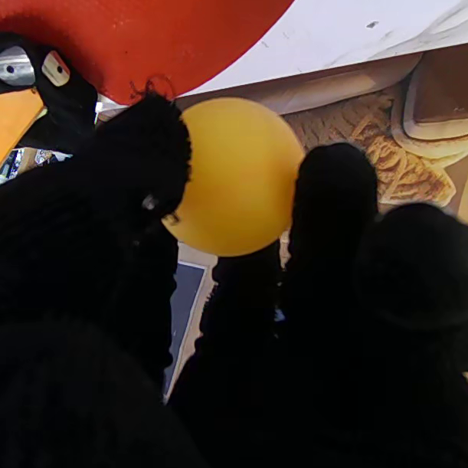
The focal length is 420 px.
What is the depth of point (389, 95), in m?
0.538
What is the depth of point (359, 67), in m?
0.547
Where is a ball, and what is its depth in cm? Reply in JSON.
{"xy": [232, 218], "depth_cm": 11.3}
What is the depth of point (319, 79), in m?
0.583
